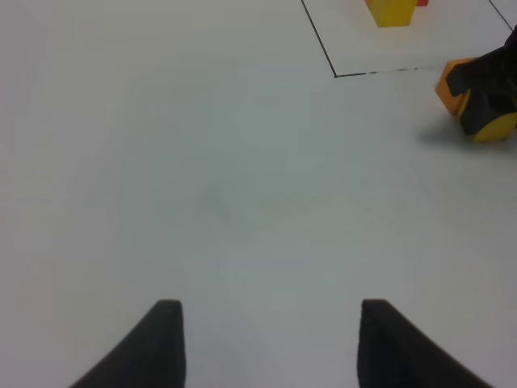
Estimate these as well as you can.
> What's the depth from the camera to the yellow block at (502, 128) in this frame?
48.3 centimeters
